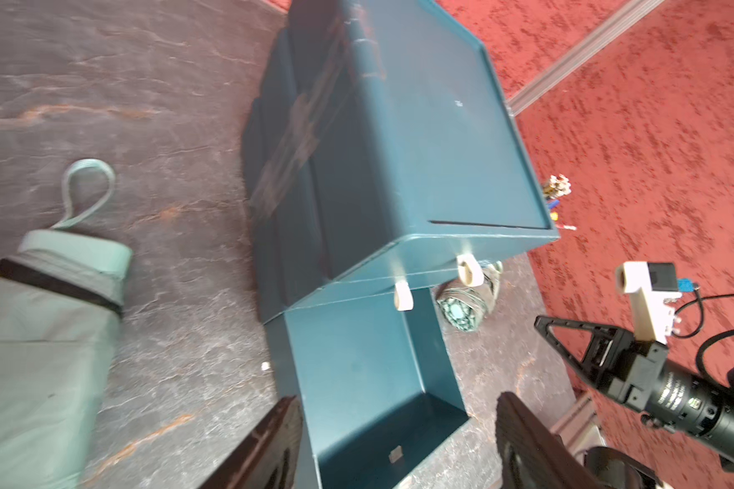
[request] Need the left-right offset of the drawer handle at (472, 275) wrt the fingertips.
[reply] 2.1 inches to the right.
